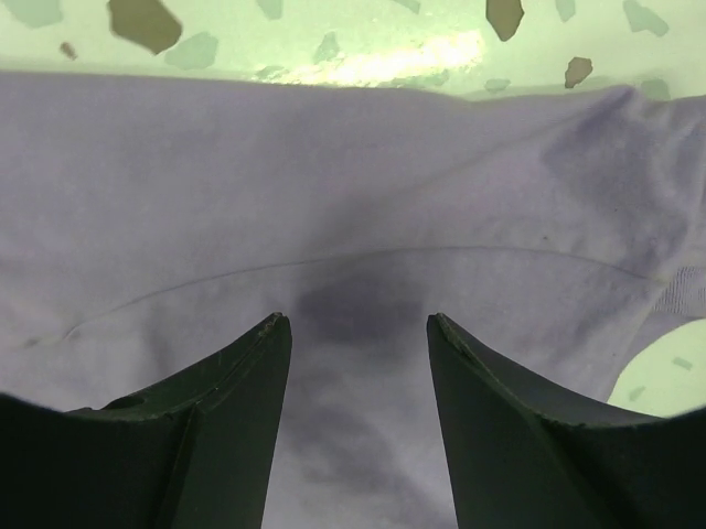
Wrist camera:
What's the depth of the cloth @ (332, 198) in this frame in mm? Return JSON.
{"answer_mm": 153}
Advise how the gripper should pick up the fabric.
Pinch a raised fold or edge of the fabric gently between the fingers and lift slowly.
What's the straight distance from the cloth @ (332, 198) over to point (675, 186) in mm? Return JSON.
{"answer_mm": 130}
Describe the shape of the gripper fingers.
Tapered, with narrow tips and wide bases
If I'm looking through this camera, how far away is point (450, 366) in mm? Return JSON.
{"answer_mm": 118}
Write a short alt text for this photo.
Two dark gripper fingers hover over a purplish-grey piece of fabric on a pale green speckled surface.
